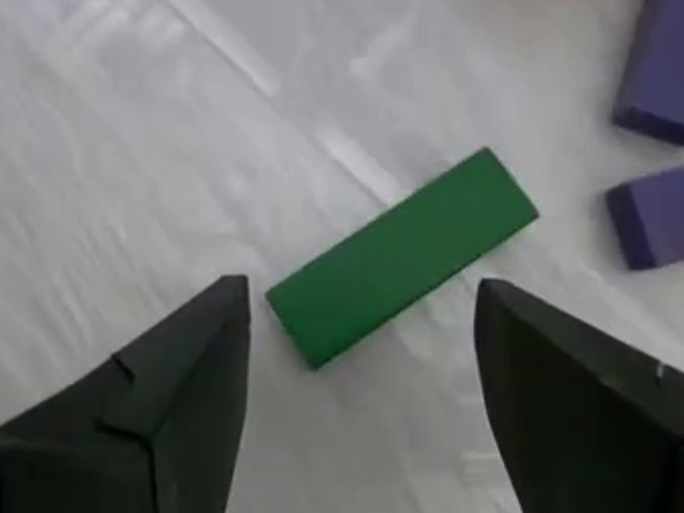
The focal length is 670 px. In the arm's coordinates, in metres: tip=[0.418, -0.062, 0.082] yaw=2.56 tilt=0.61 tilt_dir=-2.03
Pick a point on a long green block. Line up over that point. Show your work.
Long green block: pixel (405, 278)
Where the gripper would land: (361, 335)
Offset right in the image ≈ 0.012 m
Offset up in the image ≈ 0.015 m
Image right, in the arm's axes = (cos(yaw), sin(yaw)) = (cos(2.56), sin(2.56)) = (-0.836, 0.549)
Image up, in the arm's axes = (-sin(yaw), cos(yaw)) = (-0.549, -0.836)
Move = offset right · image right + offset up · image up = 0.012 · (-0.836, 0.549) + 0.015 · (-0.549, -0.836) = (-0.018, -0.006) m
New position = tip + move = (0.418, -0.062) + (-0.018, -0.006) = (0.400, -0.068) m
Length of the move = √((-0.018)² + (-0.006)²) = 0.019 m
Already lined up (within 0.02 m)? 0.019 < 0.02, so yes
